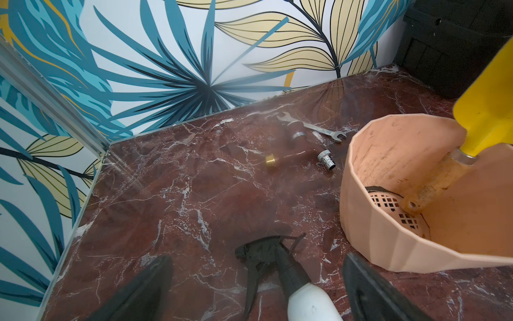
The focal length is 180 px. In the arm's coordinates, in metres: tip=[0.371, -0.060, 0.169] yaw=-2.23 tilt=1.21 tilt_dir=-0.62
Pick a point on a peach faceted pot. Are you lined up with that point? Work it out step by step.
Peach faceted pot: pixel (460, 235)
Going straight down, the gripper lands at: (271, 300)
Gap right in the image ≈ 0.199 m
Gap up in the image ≈ 0.042 m
Image right, in the arm's axes = (cos(yaw), sin(yaw)) = (cos(-2.23), sin(-2.23)) = (-0.612, -0.790)
Image up, in the arm's axes = (-sin(yaw), cos(yaw)) = (0.790, -0.612)
Move = gap right × image right + gap up × image up = 0.199 × (-0.612, -0.790) + 0.042 × (0.790, -0.612) = (-0.089, -0.183) m
Goal = tip + move = (0.371, -0.060) + (-0.089, -0.183) = (0.282, -0.243) m
Length of the move = √((-0.089)² + (-0.183)²) = 0.203 m
Lined up (within 0.02 m)? 0.203 ≥ 0.02, so no
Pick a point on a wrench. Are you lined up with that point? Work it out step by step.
Wrench: pixel (341, 133)
Going straight down, the gripper lands at: (271, 300)
Gap right in the image ≈ 0.151 m
Gap up in the image ≈ 0.243 m
Image right, in the arm's axes = (cos(yaw), sin(yaw)) = (cos(-2.23), sin(-2.23)) = (-0.612, -0.790)
Image up, in the arm's axes = (-sin(yaw), cos(yaw)) = (0.790, -0.612)
Move = gap right × image right + gap up × image up = 0.151 × (-0.612, -0.790) + 0.243 × (0.790, -0.612) = (0.100, -0.268) m
Goal = tip + move = (0.371, -0.060) + (0.100, -0.268) = (0.471, -0.328) m
Length of the move = √(0.100² + (-0.268)²) = 0.286 m
Lined up (within 0.02 m)? 0.286 ≥ 0.02, so no
